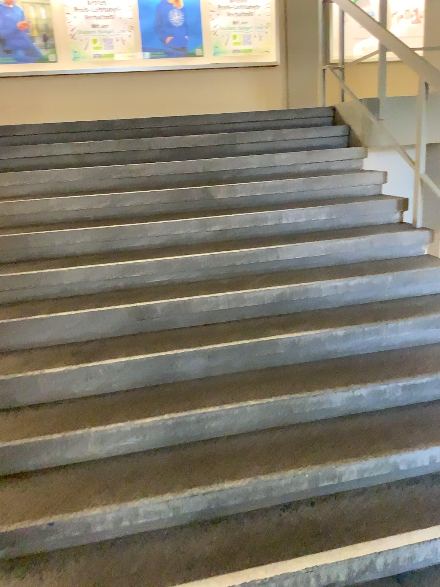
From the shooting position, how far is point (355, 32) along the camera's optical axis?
4.06 meters

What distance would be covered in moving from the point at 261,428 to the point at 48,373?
98 cm

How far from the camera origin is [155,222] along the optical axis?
306 cm

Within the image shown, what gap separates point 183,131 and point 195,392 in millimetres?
2360

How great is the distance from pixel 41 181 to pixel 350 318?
2167mm

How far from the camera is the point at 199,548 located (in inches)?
69.6

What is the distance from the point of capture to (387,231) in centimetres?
311

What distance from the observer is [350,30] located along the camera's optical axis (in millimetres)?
4070

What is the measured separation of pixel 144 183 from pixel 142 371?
1554 millimetres

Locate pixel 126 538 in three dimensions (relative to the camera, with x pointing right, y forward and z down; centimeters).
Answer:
(-35, 185, 95)

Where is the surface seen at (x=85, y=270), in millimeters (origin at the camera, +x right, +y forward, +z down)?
(-744, 2707, -91)

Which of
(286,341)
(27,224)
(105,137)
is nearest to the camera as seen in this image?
(286,341)

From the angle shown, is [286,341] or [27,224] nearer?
[286,341]

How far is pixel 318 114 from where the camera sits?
4.10m

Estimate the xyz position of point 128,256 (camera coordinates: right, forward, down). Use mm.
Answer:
(-523, 2816, -174)

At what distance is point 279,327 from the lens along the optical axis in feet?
8.11

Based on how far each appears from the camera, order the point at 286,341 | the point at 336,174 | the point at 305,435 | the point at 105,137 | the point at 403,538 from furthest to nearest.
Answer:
the point at 105,137 → the point at 336,174 → the point at 286,341 → the point at 305,435 → the point at 403,538

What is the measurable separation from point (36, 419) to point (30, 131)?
2459 millimetres

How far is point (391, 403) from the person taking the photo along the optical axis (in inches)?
88.5

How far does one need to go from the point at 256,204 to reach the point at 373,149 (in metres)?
1.18

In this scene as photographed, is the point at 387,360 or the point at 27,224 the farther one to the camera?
the point at 27,224

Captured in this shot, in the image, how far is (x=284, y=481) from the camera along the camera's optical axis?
190 centimetres

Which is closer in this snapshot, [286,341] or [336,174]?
[286,341]
